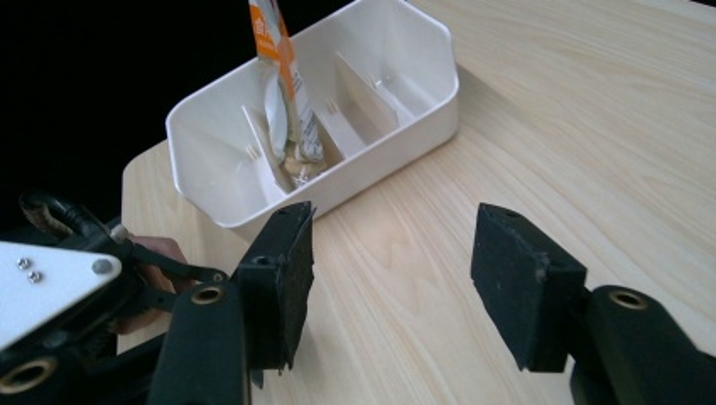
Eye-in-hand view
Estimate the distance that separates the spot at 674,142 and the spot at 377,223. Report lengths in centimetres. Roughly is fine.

22 centimetres

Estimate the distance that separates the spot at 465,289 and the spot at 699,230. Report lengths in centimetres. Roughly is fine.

14 centimetres

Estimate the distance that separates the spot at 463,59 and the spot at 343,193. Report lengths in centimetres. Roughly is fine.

21 centimetres

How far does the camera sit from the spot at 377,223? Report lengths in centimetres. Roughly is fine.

30 centimetres

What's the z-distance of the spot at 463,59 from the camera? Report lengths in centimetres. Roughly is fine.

39 centimetres

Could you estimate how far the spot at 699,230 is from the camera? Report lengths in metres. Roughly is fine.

0.22 metres

